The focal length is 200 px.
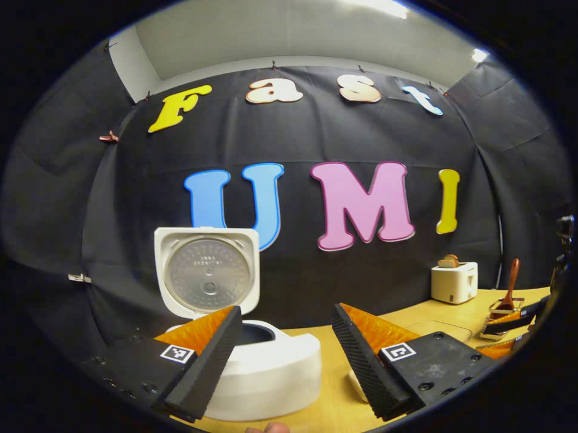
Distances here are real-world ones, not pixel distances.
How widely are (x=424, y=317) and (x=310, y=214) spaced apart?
62.7 centimetres

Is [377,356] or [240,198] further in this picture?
[240,198]

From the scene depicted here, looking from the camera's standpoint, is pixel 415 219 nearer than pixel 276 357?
No

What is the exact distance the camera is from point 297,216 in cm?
58.7

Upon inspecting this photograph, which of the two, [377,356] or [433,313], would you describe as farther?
[433,313]

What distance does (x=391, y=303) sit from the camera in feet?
1.978

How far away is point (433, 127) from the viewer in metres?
0.624

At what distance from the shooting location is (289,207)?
1.929 feet

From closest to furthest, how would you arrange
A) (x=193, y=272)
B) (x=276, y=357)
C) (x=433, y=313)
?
1. (x=276, y=357)
2. (x=193, y=272)
3. (x=433, y=313)

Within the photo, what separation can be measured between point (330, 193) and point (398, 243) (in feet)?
1.048

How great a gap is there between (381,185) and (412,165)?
0.200 meters

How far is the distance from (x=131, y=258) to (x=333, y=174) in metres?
0.818

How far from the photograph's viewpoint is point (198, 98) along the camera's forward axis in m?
0.621

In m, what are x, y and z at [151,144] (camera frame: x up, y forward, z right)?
(0.342, 0.591, -0.557)

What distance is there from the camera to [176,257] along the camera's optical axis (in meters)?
0.341

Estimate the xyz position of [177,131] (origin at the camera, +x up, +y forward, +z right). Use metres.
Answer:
(0.387, 0.601, -0.435)

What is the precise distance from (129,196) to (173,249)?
19.21 inches

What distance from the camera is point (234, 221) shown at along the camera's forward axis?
0.578m

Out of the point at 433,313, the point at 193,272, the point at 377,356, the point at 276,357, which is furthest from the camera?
the point at 433,313

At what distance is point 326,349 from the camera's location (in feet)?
1.444

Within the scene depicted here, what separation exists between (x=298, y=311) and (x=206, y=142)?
74.9 cm

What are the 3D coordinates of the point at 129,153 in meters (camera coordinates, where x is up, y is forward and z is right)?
(0.322, 0.585, -0.687)

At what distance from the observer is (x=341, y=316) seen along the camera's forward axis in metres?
0.117
